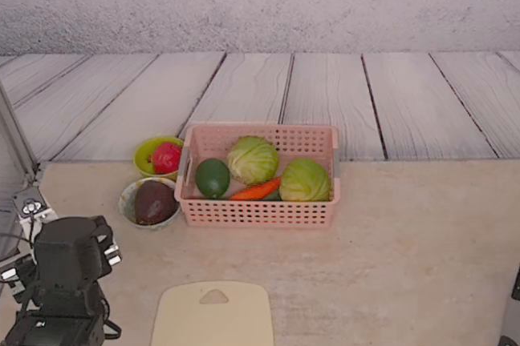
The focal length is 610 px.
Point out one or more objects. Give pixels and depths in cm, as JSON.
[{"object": "dark purple eggplant", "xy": [156, 204], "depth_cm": 108.2}, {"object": "yellow green bowl", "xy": [144, 159], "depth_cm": 120.1}, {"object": "red apple", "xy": [166, 156], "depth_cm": 116.5}, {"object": "pink plastic basket", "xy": [249, 176], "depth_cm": 114.8}, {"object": "orange carrot", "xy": [258, 191], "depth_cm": 117.4}, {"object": "dark green avocado", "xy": [210, 175], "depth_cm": 116.8}]
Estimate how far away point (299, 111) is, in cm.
117.6
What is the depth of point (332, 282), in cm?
105.6
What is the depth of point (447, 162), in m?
1.253
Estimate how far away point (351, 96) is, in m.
1.150
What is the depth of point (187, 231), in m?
1.124
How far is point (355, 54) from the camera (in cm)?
107.7
